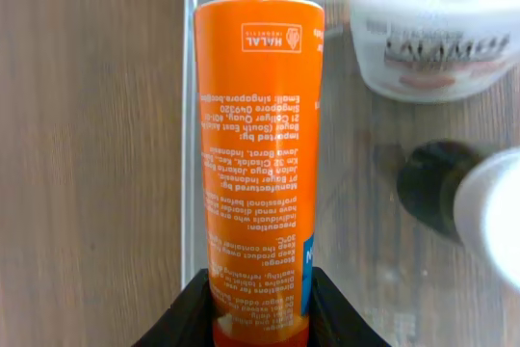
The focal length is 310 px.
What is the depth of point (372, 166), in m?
0.179
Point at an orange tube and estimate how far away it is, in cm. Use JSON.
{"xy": [261, 145], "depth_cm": 6.5}
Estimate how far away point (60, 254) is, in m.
0.290
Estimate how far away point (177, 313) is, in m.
0.067
